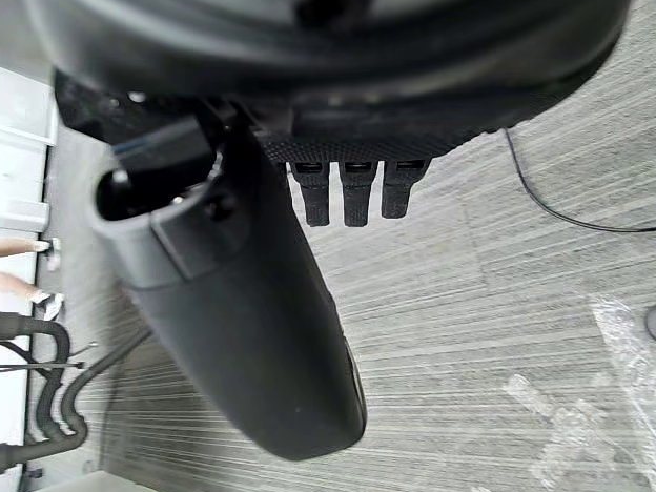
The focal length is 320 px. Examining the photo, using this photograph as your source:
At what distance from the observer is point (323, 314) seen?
0.212 ft

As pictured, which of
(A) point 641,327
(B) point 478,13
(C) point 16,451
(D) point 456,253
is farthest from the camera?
(C) point 16,451

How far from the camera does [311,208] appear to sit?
0.153m

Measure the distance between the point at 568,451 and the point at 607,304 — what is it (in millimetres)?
232

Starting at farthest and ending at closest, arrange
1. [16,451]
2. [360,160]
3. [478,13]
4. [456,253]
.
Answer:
[16,451]
[456,253]
[360,160]
[478,13]

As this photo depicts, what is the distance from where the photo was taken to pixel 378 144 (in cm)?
8.3

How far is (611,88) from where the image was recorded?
461mm

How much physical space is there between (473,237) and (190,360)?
0.598 meters

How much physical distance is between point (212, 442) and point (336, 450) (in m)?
1.166

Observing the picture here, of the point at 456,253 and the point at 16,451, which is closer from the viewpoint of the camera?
the point at 456,253

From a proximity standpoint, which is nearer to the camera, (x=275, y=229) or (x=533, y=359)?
(x=275, y=229)

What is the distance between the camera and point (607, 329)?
17.82 inches

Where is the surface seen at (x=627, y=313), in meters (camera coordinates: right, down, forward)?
(0.424, 0.096, 0.438)

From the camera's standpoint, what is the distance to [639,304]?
0.430 meters

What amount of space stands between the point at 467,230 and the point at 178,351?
603mm

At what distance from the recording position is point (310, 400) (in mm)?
66

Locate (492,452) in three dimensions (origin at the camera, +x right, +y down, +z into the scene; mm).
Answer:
(281, 354, 534)

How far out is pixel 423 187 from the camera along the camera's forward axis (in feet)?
2.119

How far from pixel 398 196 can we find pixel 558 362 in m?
0.520

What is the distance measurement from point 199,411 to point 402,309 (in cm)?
84.4

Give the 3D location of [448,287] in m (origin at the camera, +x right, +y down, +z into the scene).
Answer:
(0.229, 0.080, 0.601)

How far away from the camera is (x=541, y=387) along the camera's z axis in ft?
1.638

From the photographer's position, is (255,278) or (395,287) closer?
(255,278)
